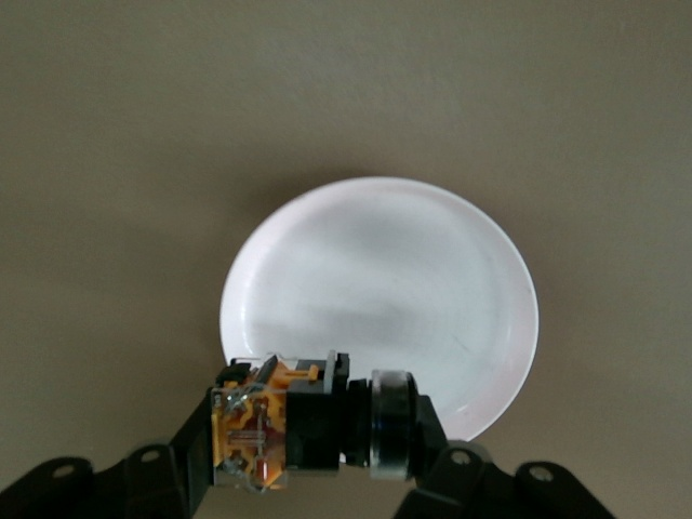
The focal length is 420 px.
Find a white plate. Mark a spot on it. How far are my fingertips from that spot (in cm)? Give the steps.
Where the fingertips would meet: at (321, 413), depth ≈ 16.4 cm
White plate: at (390, 273), depth ≈ 25.2 cm
Ahead = object depth - fingertip depth = 25.2 - 16.4 = 8.8 cm
Right of the fingertips ≈ 3.6 cm
Down from the fingertips ≈ -5.3 cm
Distance = √(ahead² + right² + down²) = √(8.8² + 3.6² + (-5.3)²) = 10.9 cm
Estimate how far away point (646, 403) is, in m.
0.274
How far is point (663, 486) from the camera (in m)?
0.292
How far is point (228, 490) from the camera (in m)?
0.308
